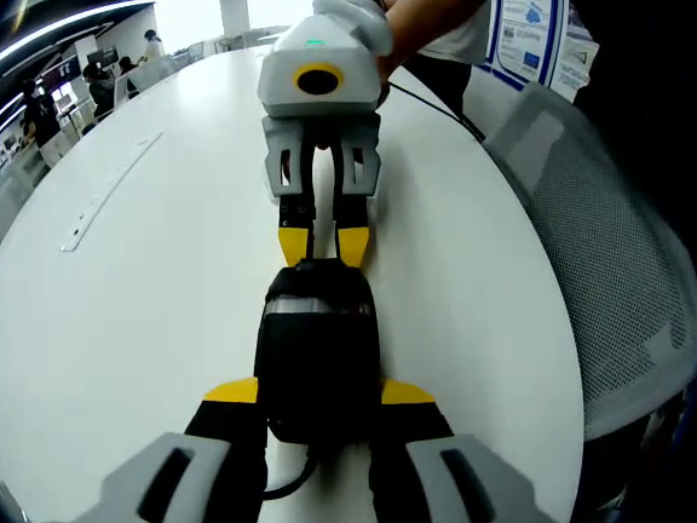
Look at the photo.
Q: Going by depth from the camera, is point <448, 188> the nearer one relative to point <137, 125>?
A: Yes
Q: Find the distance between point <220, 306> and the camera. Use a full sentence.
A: The distance between the camera and point <220, 306> comes out to 6.7 inches.
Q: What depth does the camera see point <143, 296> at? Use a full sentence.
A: Measured from the camera, point <143, 296> is 6.5 inches away.
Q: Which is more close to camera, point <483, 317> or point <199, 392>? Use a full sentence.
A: Of point <483, 317> and point <199, 392>, the one in front from the camera's view is point <199, 392>.
